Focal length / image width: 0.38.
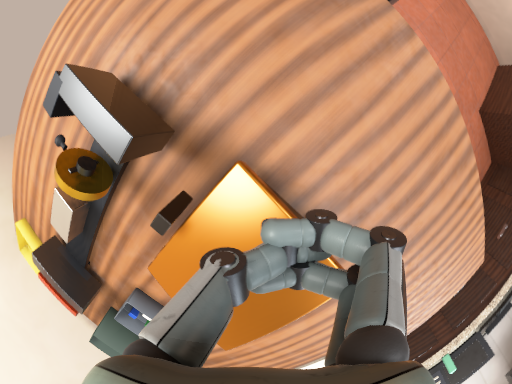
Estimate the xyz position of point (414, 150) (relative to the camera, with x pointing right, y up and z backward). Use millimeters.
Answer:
(302, 79, -284)

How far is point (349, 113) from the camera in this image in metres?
0.27

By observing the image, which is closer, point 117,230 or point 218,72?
point 218,72

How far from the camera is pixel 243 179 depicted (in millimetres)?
195

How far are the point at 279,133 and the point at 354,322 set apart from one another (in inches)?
10.97

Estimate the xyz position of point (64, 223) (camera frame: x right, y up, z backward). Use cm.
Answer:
(-40.2, -6.6, -26.9)

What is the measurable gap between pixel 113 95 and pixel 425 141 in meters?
0.53

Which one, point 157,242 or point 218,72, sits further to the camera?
point 157,242

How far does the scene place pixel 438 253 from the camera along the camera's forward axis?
36.5 cm

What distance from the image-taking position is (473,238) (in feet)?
1.16

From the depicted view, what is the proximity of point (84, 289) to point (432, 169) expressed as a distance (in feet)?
2.97

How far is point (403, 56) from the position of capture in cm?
22.6

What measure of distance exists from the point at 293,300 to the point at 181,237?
0.494 feet

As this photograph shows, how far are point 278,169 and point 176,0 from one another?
1.193ft

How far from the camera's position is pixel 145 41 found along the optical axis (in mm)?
234

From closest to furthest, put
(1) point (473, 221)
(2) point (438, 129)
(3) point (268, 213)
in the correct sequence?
(3) point (268, 213)
(2) point (438, 129)
(1) point (473, 221)

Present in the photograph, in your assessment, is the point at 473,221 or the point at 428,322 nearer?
the point at 473,221

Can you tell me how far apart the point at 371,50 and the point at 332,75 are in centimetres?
9.8

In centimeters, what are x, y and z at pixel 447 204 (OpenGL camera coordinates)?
(46.8, -3.1, -31.7)

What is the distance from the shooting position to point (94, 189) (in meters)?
0.23

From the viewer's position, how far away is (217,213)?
0.21 m

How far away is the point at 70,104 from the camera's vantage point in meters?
0.15

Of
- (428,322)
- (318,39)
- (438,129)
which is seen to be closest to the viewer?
(318,39)
